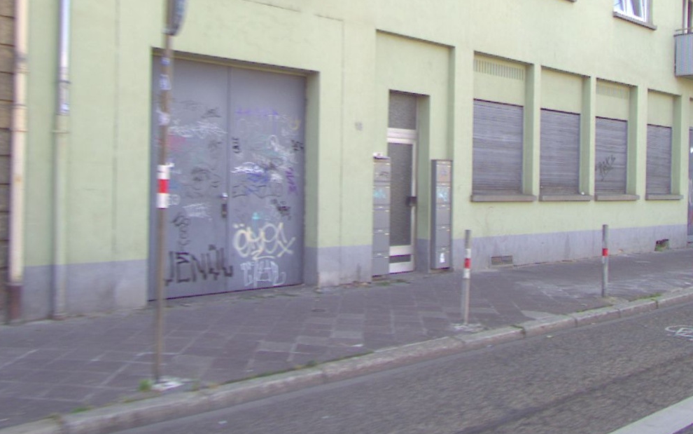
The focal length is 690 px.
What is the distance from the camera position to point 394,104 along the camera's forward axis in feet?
35.1

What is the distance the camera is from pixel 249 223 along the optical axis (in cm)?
886

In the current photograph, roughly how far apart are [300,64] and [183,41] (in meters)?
1.86

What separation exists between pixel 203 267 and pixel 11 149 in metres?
2.69

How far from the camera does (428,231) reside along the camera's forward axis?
11.1 meters

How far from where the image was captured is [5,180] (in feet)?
21.6

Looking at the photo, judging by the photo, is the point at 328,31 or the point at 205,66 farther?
the point at 328,31

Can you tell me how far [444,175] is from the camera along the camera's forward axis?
1105 cm

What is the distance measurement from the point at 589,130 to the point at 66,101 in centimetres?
1055

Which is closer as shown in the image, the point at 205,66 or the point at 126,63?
the point at 126,63

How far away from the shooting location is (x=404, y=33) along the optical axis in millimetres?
10402

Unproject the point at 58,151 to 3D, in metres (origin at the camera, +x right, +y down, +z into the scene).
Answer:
(-2.89, -0.63, 6.81)

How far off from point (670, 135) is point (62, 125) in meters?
14.7

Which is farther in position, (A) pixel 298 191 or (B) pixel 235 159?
(A) pixel 298 191

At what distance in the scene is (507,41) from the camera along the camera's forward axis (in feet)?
39.5

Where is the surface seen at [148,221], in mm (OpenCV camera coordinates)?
(-2221, 43, 7671)

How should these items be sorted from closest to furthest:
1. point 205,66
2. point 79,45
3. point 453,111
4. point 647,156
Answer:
point 79,45 → point 205,66 → point 453,111 → point 647,156

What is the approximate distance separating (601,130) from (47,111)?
452 inches

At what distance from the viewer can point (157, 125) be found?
7941 millimetres

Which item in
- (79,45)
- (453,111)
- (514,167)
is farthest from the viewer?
(514,167)

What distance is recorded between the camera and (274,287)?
29.0 ft

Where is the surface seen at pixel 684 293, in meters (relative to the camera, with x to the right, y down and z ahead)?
(4.75, 1.02, 10.11)

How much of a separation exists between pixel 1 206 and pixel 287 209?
12.1 ft
